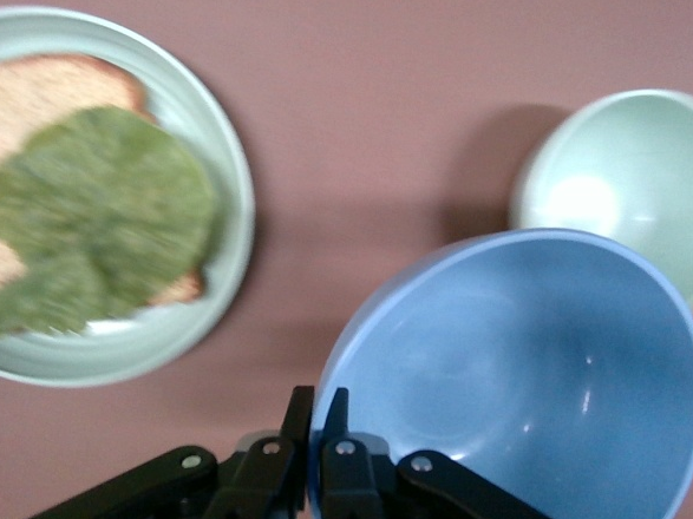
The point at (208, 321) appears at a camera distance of 10.4 in.
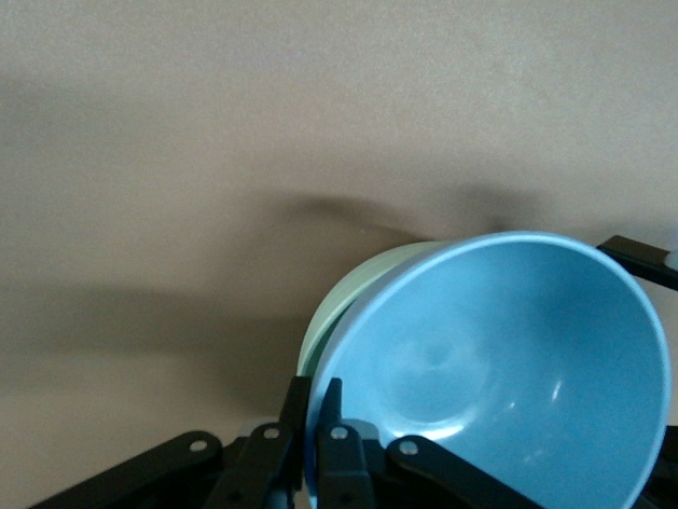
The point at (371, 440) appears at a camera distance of 4.9 in.
